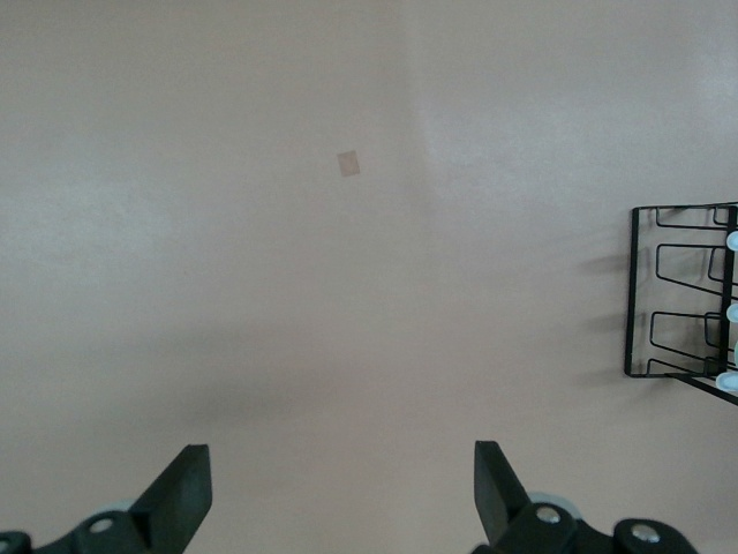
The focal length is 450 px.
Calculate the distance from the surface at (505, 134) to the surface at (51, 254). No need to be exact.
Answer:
60 cm
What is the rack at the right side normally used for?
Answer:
Holding or drying items
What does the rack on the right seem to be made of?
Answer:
It seems to be made of metal wire.
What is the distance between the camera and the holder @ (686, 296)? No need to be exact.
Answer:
59 cm
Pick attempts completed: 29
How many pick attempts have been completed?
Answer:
29 pick attempts have been completed.
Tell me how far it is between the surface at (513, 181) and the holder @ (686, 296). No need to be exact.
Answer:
28 cm
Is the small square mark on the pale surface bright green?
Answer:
No, the small square mark is a light brownish pink, not bright green.
